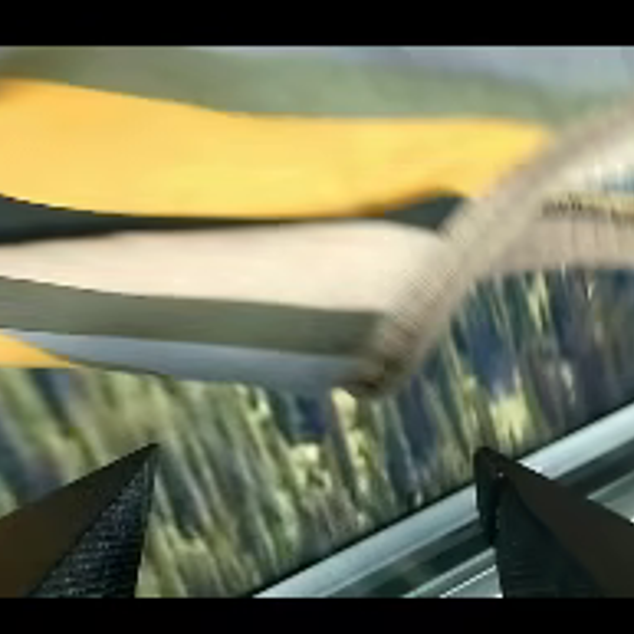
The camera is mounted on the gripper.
Identify the one closer to the camera: the point at <100, 448> or the point at <622, 382>.
=> point at <100, 448>
